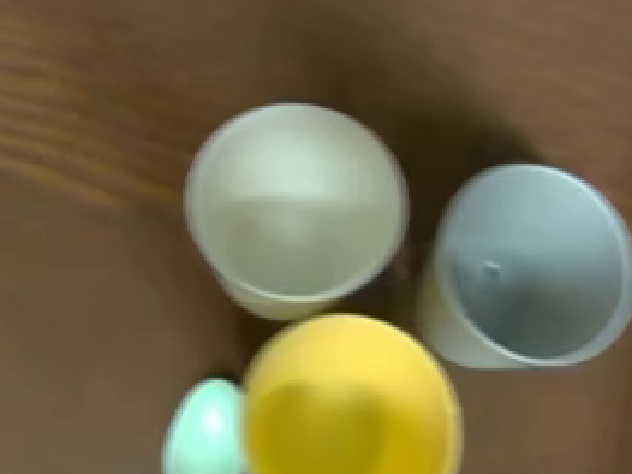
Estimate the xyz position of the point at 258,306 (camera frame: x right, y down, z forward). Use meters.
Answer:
(-0.023, 0.028, 0.315)

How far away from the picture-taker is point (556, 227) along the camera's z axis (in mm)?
324

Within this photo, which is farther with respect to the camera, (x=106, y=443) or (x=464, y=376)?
(x=464, y=376)

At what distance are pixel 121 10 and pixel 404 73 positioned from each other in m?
0.144

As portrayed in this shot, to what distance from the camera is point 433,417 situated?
11.05 inches

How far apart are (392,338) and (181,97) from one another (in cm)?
17.5

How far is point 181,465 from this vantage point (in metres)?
0.326

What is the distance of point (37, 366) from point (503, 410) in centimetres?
20.9

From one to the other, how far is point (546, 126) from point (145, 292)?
0.219m

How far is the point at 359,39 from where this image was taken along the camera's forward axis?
0.407 meters

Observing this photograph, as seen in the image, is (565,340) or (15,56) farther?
(15,56)

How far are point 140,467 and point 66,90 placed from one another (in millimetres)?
180

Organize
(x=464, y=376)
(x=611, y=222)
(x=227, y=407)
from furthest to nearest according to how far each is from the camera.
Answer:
(x=464, y=376), (x=227, y=407), (x=611, y=222)

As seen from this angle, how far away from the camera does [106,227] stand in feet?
1.184

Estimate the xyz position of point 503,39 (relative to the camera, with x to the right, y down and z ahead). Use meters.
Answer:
(0.100, -0.104, 0.418)

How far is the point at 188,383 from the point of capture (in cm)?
34.3

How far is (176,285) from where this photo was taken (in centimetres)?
35.6

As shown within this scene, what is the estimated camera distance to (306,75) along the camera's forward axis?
39.7cm

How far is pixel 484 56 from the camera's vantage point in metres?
0.413

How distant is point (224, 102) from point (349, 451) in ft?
0.580

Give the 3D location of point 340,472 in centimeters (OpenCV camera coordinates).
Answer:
(1.0, 10.2, 33.0)

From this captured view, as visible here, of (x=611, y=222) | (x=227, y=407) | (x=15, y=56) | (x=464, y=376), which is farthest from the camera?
(x=15, y=56)

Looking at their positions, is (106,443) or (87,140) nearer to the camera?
(106,443)
